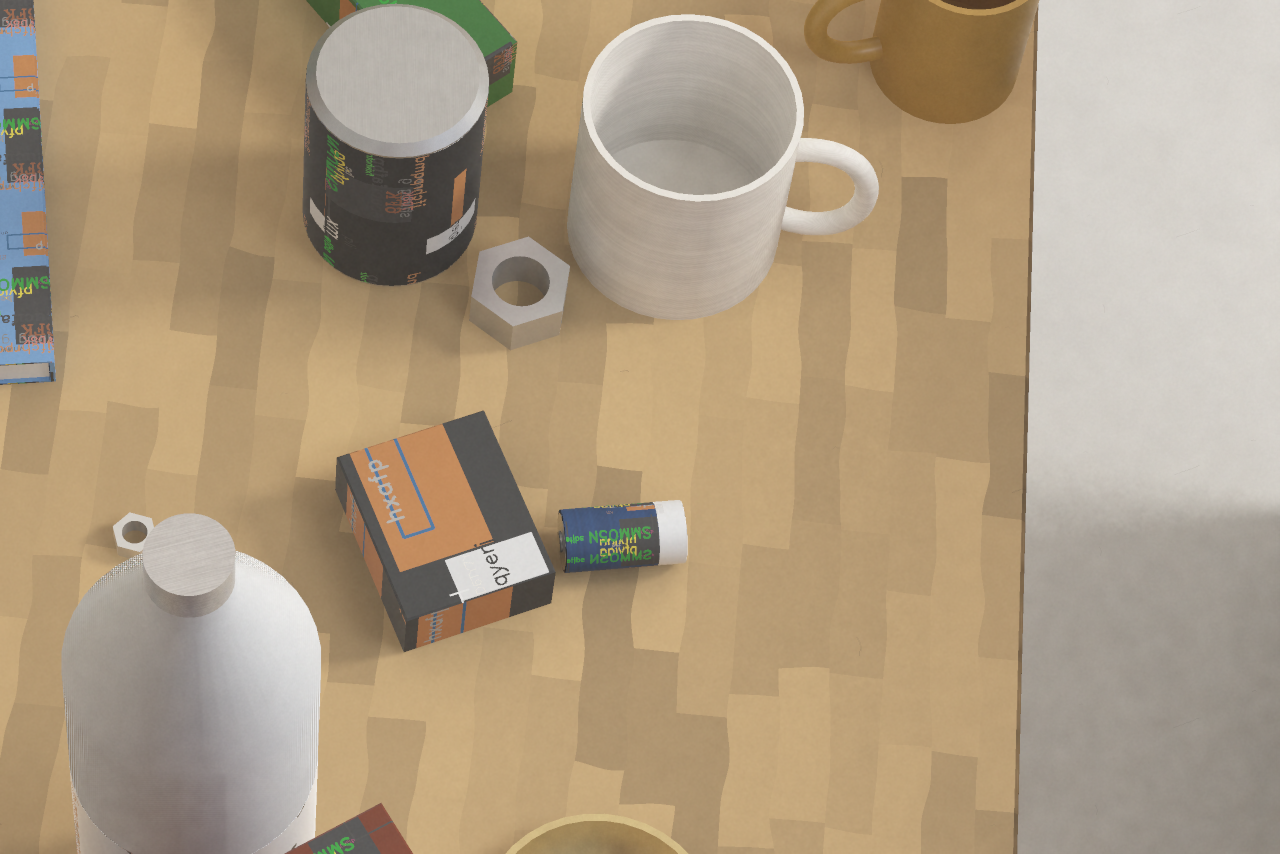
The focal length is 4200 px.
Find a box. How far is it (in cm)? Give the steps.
Location: (444, 530)
Opposite edges: (405, 435), (484, 624)
Size in pixels = sqrt((484 - 405)**2 + (624 - 435)**2) = 205 px
Actual size ~ 8.4 cm
Depth = focal length * actual size / size in pixels = 4200 * 8.4 / 205 = 172.1 cm
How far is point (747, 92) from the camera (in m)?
1.767
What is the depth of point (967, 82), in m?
1.808
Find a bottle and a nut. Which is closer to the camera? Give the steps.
Bottle: pixel (192, 702), depth ~ 138.9 cm
Nut: pixel (529, 270), depth ~ 177.1 cm
Compare the depths: 138.9 < 177.1
Closer to the camera: bottle
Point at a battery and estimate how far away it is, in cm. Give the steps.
Location: (622, 536)
Opposite edges: (557, 541), (686, 531)
Size in pixels = sqrt((686 - 557)**2 + (541 - 531)**2) = 129 px
Actual size ~ 5.3 cm
Depth = focal length * actual size / size in pixels = 4200 * 5.3 / 129 = 172.6 cm
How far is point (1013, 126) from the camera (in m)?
1.839
